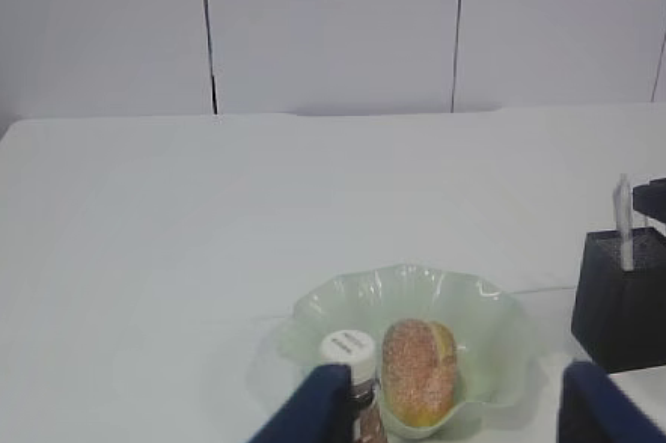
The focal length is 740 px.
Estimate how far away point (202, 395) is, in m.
0.619
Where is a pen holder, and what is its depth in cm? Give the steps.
Location: (627, 314)
Endpoints: (620, 371), (644, 228)
Apparent span = sqrt((644 - 620)**2 + (371 - 228)**2) = 145 px
Physical span ~ 13.4 cm
Distance = focal length * physical span / apparent span = 740 * 13.4 / 145 = 68.4 cm
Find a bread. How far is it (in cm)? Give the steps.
Location: (419, 359)
Endpoints: (418, 320), (418, 427)
Apparent span = 427 - 320 = 107 px
Physical span ~ 8.9 cm
Distance = focal length * physical span / apparent span = 740 * 8.9 / 107 = 61.6 cm
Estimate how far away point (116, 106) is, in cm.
117.5
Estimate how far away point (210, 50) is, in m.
1.169
